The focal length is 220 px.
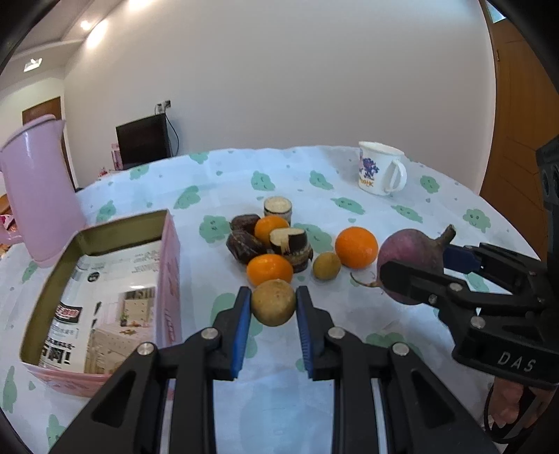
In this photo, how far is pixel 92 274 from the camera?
0.633ft

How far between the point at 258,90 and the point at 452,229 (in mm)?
1464

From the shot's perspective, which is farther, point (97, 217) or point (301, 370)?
point (97, 217)

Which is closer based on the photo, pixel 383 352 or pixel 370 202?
pixel 383 352

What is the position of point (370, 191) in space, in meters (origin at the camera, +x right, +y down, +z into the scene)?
(0.199, -0.098, 0.399)

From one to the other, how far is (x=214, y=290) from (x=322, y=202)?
0.779 ft

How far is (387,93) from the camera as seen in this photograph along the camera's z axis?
0.925 metres

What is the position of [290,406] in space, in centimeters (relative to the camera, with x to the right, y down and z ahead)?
(1.1, 10.8, 10.7)

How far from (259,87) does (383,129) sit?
0.839 metres

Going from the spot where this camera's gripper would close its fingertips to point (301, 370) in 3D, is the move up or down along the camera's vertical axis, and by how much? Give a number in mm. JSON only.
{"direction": "down", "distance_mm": 58}

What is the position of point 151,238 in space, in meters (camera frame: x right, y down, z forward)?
(-0.158, 0.000, 0.244)

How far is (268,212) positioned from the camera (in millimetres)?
261

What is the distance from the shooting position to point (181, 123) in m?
1.455

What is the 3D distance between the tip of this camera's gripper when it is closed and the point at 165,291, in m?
0.084

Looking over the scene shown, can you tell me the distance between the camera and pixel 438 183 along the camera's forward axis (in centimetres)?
37.5

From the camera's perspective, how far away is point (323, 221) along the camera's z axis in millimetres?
297

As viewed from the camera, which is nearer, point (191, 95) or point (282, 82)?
point (282, 82)

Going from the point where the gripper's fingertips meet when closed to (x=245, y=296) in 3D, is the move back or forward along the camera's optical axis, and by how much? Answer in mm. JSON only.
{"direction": "back", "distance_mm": 24}

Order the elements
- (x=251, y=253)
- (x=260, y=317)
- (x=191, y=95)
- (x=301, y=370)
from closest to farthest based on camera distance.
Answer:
(x=260, y=317) < (x=301, y=370) < (x=251, y=253) < (x=191, y=95)

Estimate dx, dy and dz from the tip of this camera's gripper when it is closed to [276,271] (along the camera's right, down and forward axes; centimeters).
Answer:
(0.2, -0.7, 4.9)

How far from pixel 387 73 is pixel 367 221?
1.236 m

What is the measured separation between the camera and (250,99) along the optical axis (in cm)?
121.8

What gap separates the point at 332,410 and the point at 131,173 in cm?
48.5

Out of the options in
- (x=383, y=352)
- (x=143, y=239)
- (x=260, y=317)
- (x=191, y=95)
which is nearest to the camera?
(x=383, y=352)

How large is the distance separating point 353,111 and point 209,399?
1409 millimetres

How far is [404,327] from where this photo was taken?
15.1cm

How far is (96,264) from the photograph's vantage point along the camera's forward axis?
20.7 centimetres
